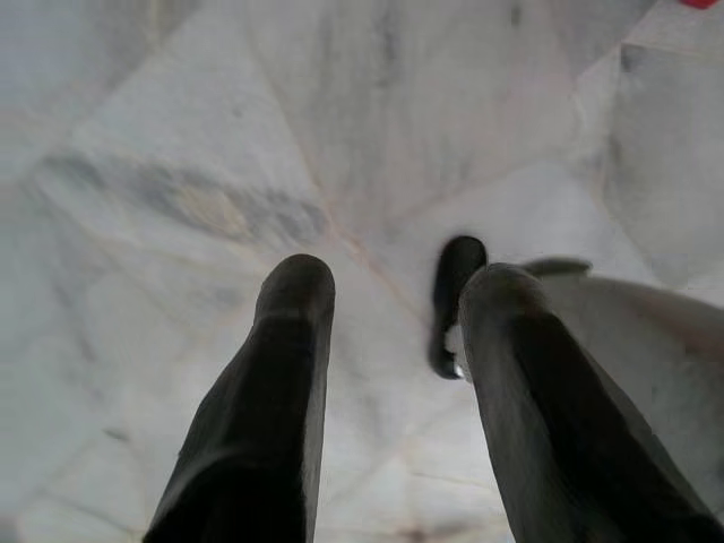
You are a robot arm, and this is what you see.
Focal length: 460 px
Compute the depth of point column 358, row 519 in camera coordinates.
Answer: 66.8 centimeters from the camera.
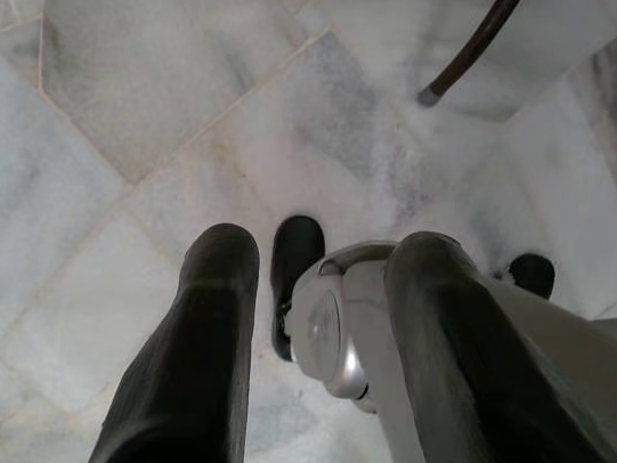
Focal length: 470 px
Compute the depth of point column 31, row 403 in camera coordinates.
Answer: 61.0 centimeters from the camera.
